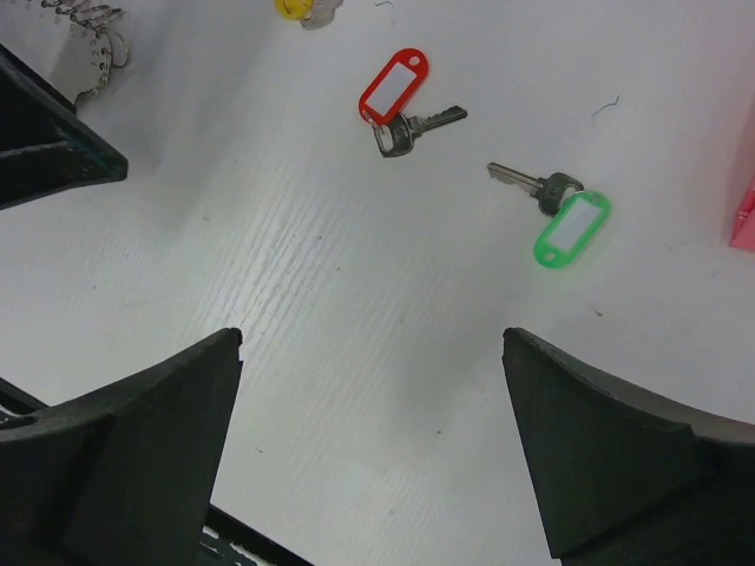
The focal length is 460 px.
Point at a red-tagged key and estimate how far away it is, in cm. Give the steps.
Pixel: (405, 73)
Opposite edges: (366, 121), (422, 52)
Size in the image = √((422 - 366)² + (121 - 52)²) = 89 px
Real size ≈ 4.9 cm
Distance = focal length × real size / size in the image = 460 × 4.9 / 89 = 25.3 cm
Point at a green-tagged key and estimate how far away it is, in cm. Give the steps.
Pixel: (583, 215)
Opposite edges: (545, 266), (598, 193)
Size in the image = √((598 - 545)² + (266 - 193)²) = 90 px
Real size ≈ 4.7 cm
Distance = focal length × real size / size in the image = 460 × 4.7 / 90 = 24.0 cm
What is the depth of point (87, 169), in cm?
21.7
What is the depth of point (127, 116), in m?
0.273
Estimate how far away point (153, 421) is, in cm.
9.0
